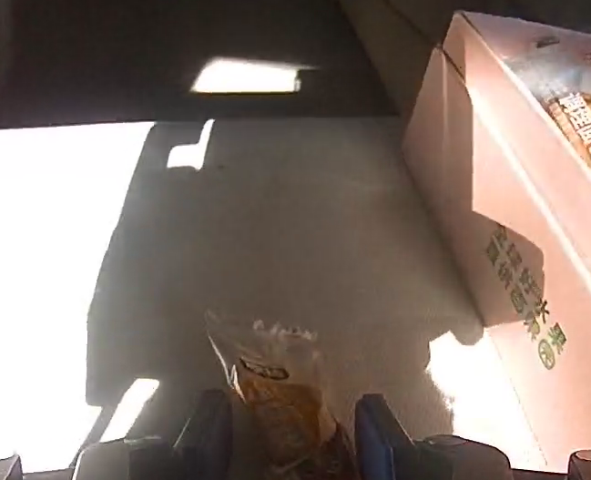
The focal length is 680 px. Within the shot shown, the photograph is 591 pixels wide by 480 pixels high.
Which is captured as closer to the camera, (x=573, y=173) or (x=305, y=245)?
(x=573, y=173)

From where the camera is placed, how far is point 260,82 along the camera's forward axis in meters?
1.334

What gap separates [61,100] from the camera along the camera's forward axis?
1172mm

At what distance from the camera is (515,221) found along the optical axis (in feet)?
0.649

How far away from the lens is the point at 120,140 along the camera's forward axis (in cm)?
24.4

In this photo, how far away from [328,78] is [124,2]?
52.1 centimetres

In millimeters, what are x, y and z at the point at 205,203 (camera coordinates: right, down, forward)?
(-30, -12, 229)

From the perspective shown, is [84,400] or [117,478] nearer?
[117,478]

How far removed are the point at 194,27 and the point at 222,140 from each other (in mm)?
1286

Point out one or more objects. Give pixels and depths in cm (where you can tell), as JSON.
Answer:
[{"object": "clear wrapper", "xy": [290, 447]}, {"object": "open pink box", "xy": [585, 302], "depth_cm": 16.7}, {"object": "desk", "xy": [331, 229], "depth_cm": 23.3}]

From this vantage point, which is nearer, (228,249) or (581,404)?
(581,404)

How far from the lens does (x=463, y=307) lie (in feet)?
0.712

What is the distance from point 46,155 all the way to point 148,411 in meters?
0.109

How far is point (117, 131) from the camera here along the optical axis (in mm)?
247

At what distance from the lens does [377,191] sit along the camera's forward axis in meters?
0.253

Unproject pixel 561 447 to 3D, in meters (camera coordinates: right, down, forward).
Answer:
(0.072, 0.056, 0.170)

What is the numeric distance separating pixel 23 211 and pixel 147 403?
0.267 feet

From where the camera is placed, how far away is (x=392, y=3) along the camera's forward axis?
1.180 meters
